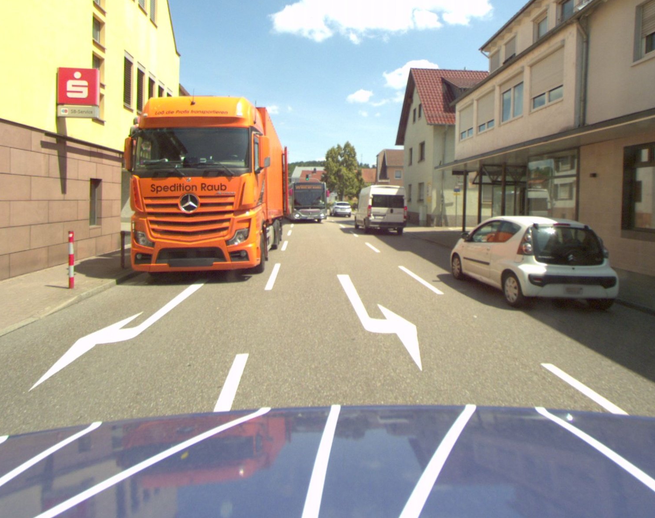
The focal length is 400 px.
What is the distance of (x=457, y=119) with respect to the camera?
19.9 metres

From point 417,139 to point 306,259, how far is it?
20.9 metres

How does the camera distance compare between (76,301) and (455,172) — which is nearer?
(76,301)

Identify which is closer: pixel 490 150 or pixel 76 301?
pixel 76 301

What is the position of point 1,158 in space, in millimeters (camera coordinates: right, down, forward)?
(-5954, -1842, 7264)

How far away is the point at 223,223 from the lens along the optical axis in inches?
304

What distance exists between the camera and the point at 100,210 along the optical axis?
11.1 meters

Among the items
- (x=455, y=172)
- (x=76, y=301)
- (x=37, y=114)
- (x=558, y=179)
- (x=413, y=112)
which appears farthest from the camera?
(x=413, y=112)

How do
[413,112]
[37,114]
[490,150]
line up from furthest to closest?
1. [413,112]
2. [490,150]
3. [37,114]

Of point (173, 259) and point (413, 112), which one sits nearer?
point (173, 259)

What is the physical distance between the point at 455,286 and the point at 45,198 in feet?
29.6

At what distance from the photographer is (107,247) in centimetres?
1173

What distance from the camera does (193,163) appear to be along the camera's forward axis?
9.55 meters

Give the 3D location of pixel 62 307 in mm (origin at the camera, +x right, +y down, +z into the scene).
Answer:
(-4214, 740, 6626)

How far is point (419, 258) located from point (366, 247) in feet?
9.96

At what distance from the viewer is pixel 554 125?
1140cm

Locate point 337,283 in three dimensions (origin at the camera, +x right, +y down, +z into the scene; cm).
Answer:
(21, 47, 829)

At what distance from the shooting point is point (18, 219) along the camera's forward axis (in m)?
7.90

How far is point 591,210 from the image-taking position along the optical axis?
34.1 ft

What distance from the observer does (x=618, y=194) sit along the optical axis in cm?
937

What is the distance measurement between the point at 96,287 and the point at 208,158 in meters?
3.73

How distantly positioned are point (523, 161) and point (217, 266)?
460 inches

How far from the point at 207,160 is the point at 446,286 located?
6.30 meters
